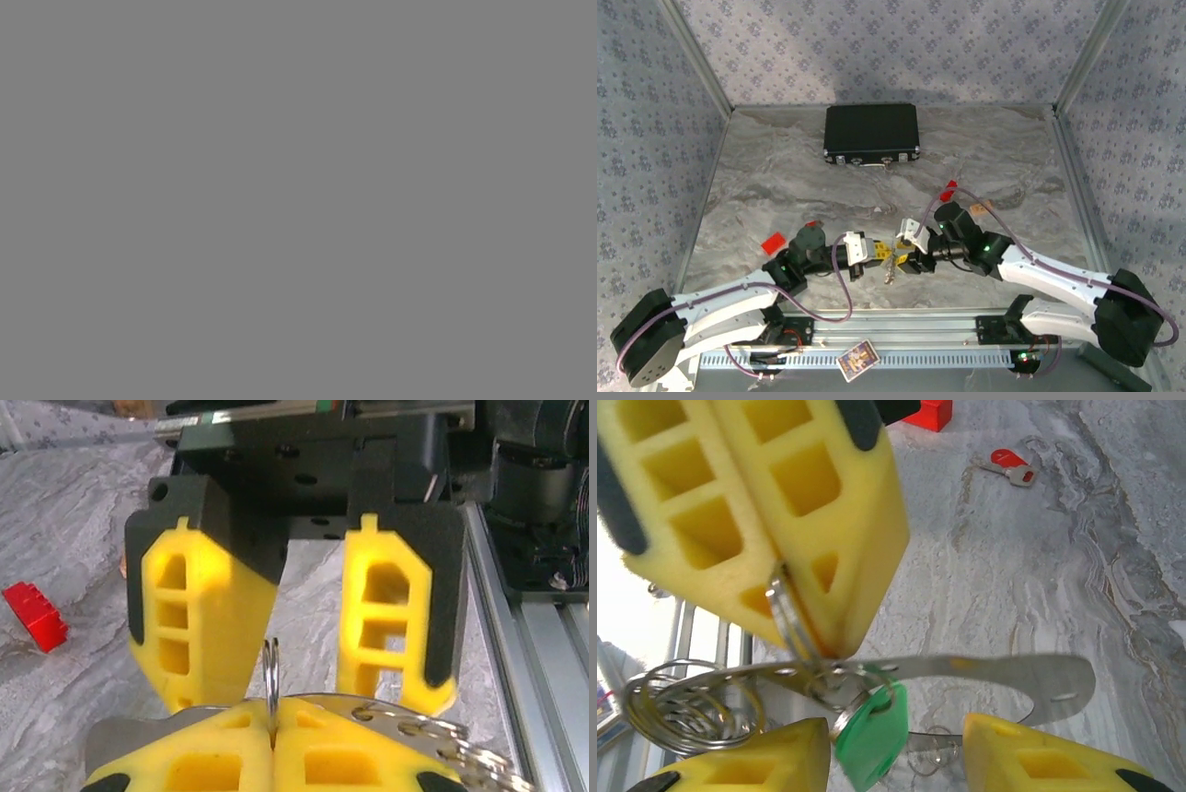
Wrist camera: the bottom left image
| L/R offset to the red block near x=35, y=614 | left by 17.8 centimetres |
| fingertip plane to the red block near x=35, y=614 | 22.5 centimetres |
